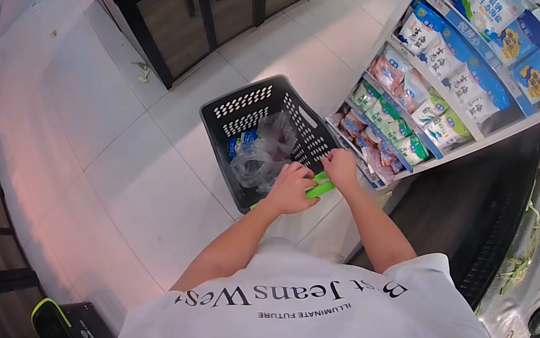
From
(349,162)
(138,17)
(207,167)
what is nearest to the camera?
(349,162)

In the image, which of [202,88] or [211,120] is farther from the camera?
[202,88]

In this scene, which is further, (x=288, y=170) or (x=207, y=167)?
(x=207, y=167)

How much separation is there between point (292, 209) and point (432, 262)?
300 millimetres

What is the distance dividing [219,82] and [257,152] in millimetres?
626

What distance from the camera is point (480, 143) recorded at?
0.628 metres

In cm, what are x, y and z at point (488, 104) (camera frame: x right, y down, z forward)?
(65.6, -18.6, 54.7)

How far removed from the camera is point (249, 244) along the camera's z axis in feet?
1.365

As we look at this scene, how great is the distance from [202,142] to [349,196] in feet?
3.720

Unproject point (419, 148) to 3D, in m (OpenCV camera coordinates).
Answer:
(0.662, -0.084, 1.004)

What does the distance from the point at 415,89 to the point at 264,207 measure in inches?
28.33

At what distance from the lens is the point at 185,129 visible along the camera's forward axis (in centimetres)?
142.3

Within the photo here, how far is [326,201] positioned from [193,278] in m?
1.152

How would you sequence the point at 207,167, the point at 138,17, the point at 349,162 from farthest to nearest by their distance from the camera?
the point at 207,167 → the point at 138,17 → the point at 349,162

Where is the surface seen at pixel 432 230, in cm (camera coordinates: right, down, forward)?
(66.8, 26.5, 89.4)

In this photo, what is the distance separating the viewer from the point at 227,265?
35.8 cm

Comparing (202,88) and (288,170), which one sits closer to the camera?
(288,170)

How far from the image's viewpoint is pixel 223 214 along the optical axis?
1.399m

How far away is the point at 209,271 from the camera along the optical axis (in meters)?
0.343

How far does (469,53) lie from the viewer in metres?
0.511

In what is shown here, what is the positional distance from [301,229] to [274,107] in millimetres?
665

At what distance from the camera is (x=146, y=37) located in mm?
1029

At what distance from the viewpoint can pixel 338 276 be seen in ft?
0.944
